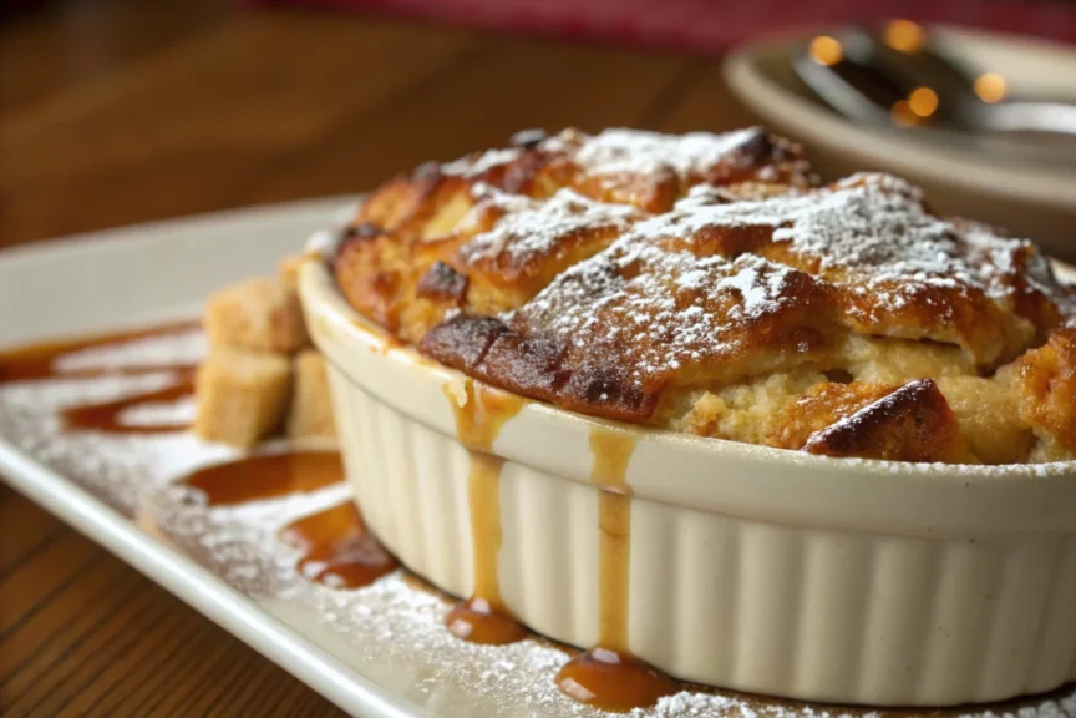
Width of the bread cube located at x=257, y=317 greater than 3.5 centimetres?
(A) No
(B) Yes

A

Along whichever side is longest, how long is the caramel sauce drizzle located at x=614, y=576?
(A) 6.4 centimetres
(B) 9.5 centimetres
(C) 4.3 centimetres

C

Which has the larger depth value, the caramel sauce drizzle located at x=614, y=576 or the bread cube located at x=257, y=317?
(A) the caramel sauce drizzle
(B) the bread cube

B

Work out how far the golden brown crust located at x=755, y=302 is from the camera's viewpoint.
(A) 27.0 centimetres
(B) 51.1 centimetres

A

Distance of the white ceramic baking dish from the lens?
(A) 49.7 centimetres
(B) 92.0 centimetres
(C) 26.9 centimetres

C

